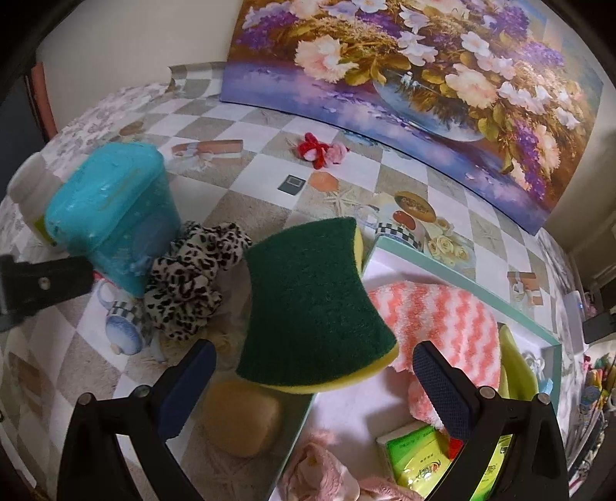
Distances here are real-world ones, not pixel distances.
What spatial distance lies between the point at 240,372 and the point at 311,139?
23.0 cm

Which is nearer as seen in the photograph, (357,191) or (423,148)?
(357,191)

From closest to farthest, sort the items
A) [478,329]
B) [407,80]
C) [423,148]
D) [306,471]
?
[306,471] < [478,329] < [407,80] < [423,148]

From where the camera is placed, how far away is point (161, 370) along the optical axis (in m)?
0.128

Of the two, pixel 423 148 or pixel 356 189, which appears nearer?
pixel 356 189

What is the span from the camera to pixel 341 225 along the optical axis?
5.49 inches

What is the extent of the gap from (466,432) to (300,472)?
0.305 ft

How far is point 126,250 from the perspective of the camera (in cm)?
10.5

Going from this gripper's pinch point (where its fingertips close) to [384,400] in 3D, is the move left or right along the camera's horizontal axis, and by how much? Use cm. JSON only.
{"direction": "right", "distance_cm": 4.9}

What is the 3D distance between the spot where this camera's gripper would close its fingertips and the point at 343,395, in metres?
0.051

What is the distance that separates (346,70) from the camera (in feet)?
0.743

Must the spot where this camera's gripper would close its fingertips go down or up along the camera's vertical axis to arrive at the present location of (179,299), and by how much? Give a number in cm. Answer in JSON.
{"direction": "up", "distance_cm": 2.0}

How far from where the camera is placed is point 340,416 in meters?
0.133

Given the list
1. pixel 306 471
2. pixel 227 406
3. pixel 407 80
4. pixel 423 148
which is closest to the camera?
pixel 306 471

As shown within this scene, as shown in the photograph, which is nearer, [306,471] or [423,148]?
[306,471]

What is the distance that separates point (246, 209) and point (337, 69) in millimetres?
235

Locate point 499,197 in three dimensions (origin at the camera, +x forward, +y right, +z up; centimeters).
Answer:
(27.2, 29.6, 11.6)

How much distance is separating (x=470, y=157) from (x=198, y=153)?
36.0cm

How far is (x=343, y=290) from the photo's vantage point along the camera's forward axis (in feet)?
0.372

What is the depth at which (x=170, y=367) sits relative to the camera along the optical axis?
0.073 m

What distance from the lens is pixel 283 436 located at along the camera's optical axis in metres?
0.123

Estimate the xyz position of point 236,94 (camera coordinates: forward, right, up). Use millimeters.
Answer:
(278, -118, 276)

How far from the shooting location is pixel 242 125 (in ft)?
0.857

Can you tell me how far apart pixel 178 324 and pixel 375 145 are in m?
0.311

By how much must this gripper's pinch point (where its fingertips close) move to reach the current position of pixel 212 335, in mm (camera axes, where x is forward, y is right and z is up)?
(17, -69, -7)

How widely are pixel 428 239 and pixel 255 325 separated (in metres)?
0.189

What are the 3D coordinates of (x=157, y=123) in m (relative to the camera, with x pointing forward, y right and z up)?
(0.251, -0.238, 0.228)
